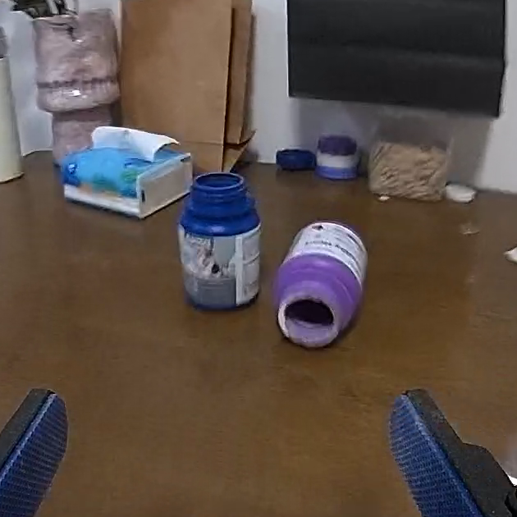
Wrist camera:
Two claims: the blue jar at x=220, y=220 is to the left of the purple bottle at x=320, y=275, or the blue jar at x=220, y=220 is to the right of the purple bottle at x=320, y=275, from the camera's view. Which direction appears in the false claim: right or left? right
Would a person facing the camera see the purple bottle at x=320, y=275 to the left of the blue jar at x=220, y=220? yes
